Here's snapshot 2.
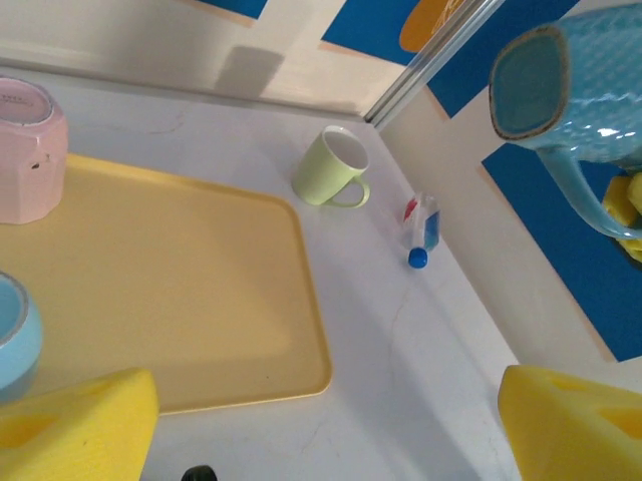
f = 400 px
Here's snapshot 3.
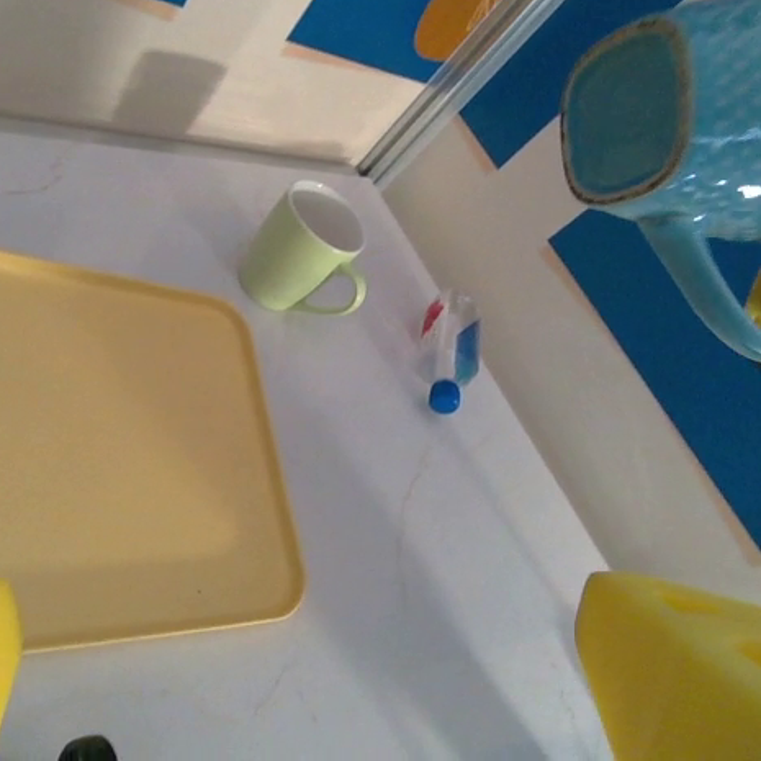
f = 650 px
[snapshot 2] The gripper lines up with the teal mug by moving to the right.
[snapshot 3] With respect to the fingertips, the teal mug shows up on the right side of the frame.
